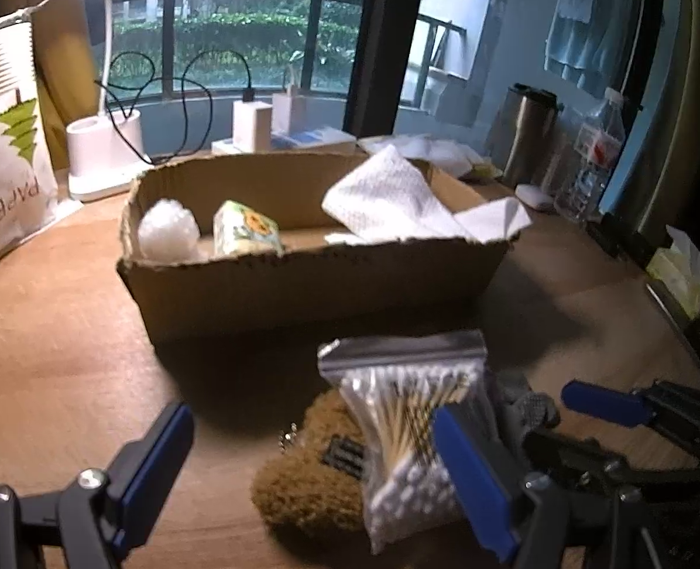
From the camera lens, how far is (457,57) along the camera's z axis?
195.7 cm

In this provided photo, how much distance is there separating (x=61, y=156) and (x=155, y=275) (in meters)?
0.386

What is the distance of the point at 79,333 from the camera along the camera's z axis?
7.21 inches

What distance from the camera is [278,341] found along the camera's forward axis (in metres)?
0.217

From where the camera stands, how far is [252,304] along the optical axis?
19.4 cm

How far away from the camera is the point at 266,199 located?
287mm

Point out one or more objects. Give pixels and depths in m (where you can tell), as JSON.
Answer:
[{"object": "window", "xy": [254, 23]}, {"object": "cardboard box", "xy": [313, 286], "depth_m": 0.199}]

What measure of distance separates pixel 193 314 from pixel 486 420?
158 mm

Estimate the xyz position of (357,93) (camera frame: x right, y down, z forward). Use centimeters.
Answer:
(2.0, -33.4, 56.5)

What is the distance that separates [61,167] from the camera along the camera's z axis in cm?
35.2

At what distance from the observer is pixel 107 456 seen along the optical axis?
5.28 inches

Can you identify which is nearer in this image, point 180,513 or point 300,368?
point 180,513

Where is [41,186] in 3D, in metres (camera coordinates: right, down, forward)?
(-0.283, -0.101, 0.235)

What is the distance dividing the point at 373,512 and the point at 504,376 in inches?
6.04

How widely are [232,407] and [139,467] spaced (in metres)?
0.111

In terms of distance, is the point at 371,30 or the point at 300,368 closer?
the point at 300,368

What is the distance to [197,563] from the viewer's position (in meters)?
0.110

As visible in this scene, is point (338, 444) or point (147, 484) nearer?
point (147, 484)
